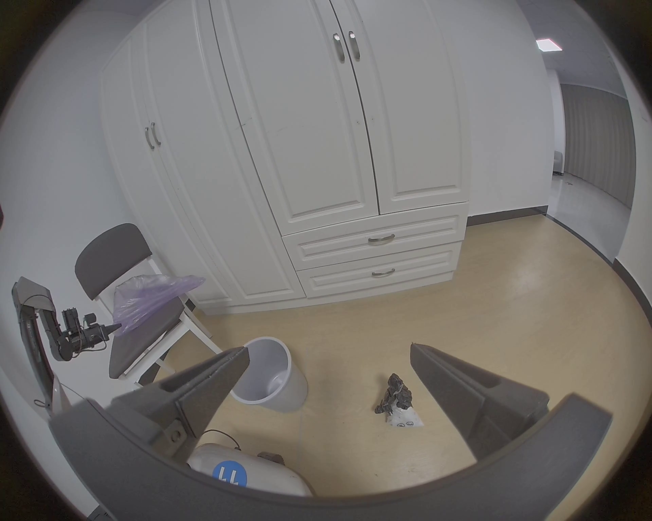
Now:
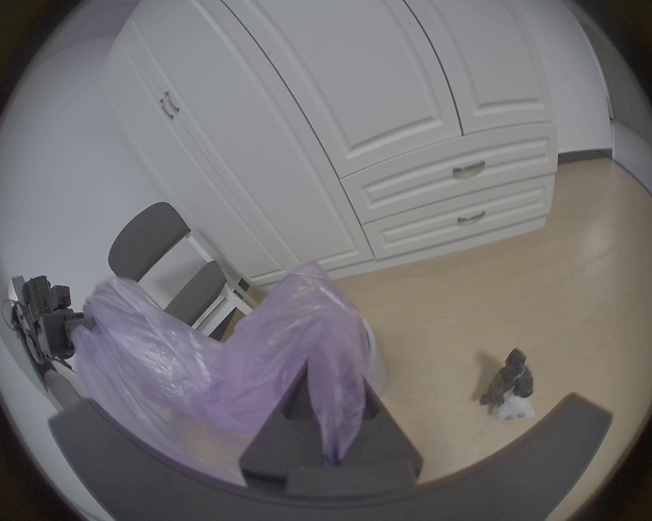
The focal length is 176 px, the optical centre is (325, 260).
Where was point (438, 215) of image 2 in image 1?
[356, 270]
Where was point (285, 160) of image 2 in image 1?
[241, 214]
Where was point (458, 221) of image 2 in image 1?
[373, 274]
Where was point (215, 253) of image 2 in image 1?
[168, 274]
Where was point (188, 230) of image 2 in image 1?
[150, 253]
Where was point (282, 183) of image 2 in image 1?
[236, 231]
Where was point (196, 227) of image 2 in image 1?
[156, 250]
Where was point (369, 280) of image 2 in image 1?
[301, 313]
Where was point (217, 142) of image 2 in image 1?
[187, 185]
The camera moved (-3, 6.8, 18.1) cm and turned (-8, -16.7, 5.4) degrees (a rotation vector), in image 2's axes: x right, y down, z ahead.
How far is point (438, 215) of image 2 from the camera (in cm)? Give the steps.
Same point in image 1: (356, 270)
Lens distortion: too large to triangulate
Depth by eye ~ 54.1 cm
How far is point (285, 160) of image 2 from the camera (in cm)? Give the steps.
Same point in image 1: (241, 214)
Lens distortion: too large to triangulate
Depth by eye ~ 51.4 cm
